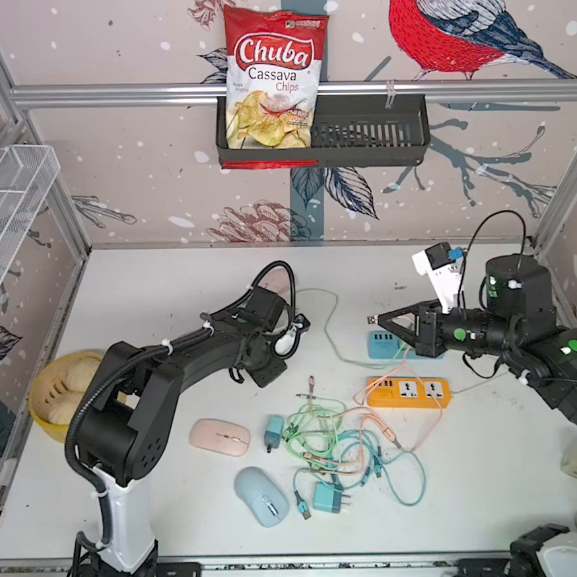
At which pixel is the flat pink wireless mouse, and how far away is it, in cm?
(210, 434), 89.7 cm
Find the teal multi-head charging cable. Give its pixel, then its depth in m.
(335, 470), 0.855 m
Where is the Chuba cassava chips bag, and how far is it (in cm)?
(274, 60), 84.5 cm
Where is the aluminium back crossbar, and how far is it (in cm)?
(319, 88), 88.8 cm
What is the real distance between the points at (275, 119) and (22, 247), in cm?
49.5
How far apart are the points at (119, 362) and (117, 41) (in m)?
0.663
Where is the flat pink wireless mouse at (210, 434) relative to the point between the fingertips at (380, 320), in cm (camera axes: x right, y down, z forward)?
-28.2, 22.7, 18.7
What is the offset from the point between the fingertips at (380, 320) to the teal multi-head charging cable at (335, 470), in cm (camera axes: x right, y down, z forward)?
-5.3, 27.8, 14.5
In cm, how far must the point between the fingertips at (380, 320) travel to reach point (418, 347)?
9.1
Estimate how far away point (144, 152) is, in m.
1.077
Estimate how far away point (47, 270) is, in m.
1.126
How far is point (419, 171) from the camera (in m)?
1.134
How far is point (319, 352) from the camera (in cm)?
104.5
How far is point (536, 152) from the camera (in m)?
1.080
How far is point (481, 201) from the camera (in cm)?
119.7
